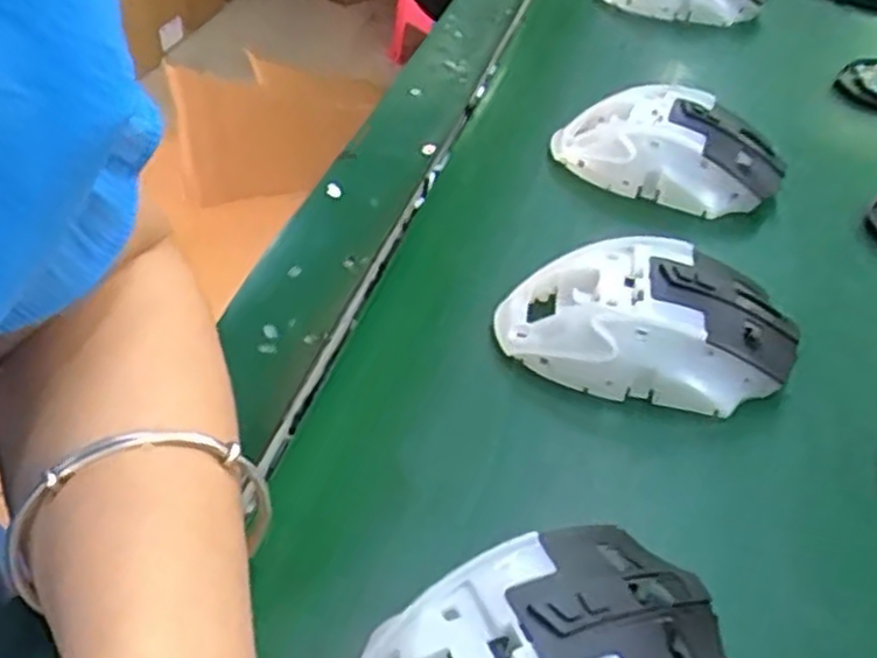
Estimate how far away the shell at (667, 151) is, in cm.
43.1
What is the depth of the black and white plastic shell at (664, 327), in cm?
33.2
